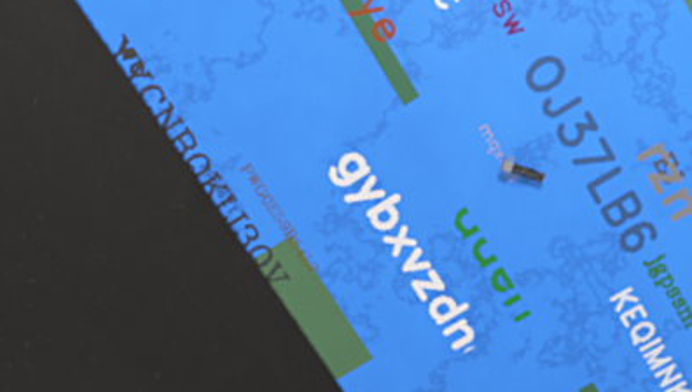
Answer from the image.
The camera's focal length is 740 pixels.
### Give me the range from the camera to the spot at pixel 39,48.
approximately 1336 mm

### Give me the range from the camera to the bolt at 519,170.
approximately 381 mm

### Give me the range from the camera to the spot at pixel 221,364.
approximately 1371 mm

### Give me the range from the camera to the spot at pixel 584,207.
approximately 385 mm

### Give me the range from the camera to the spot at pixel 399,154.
approximately 397 mm

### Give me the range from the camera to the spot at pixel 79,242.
approximately 1376 mm

